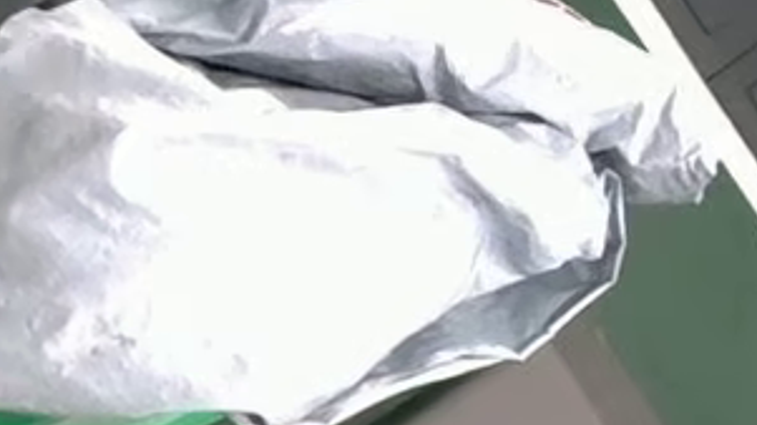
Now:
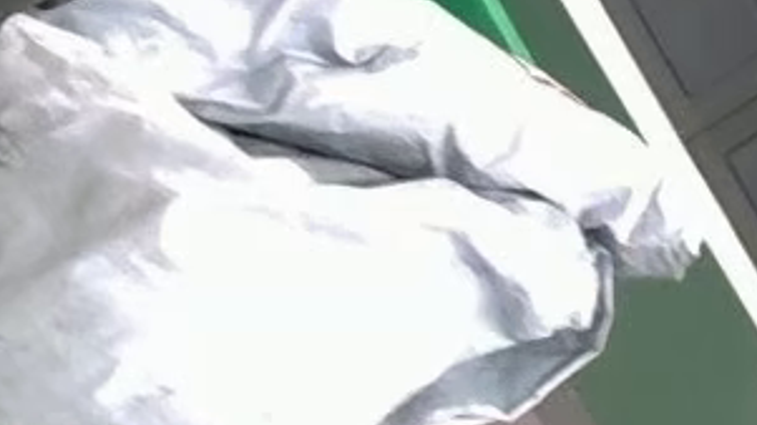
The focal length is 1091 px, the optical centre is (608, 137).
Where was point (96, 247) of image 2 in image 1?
[36, 186]
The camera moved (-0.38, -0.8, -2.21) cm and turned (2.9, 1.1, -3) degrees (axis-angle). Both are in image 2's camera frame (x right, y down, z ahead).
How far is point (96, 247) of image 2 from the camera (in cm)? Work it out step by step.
In image 1: (36, 186)
Lens distortion: small
Corrected for the turn = (36, 186) rotated by (-2.9, -1.1, 3) degrees = (4, 211)
Parallax in x = 4 − 96 = -92 px
Pixels from centre = 4 − 608 = -604 px
Depth = (focal length × move right − pixels from centre × move ahead) / parallax = (1091 × (-0.38) − (-604) × (-2.21)) / (-92) = (-414.58 − 1334.84) / (-92) = -1749.42 / (-92) = 19.0 cm
